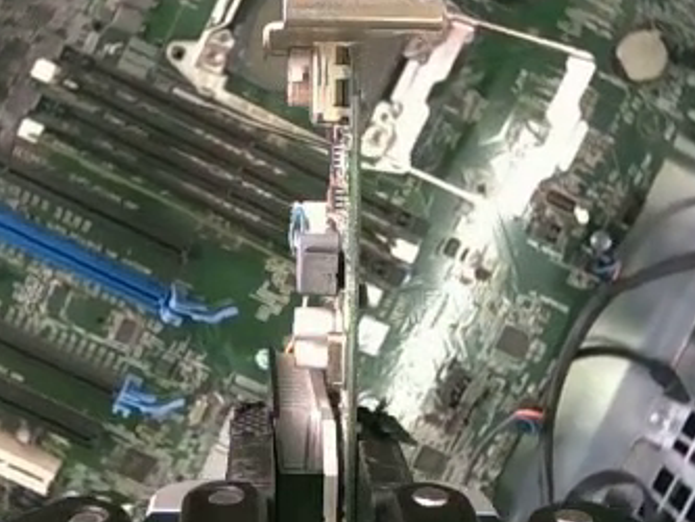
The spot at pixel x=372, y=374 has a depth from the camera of 333 millimeters.
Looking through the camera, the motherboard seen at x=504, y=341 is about 336 millimeters away.
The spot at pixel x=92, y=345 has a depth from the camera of 318 millimeters.
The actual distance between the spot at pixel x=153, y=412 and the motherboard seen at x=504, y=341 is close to 139 millimeters.
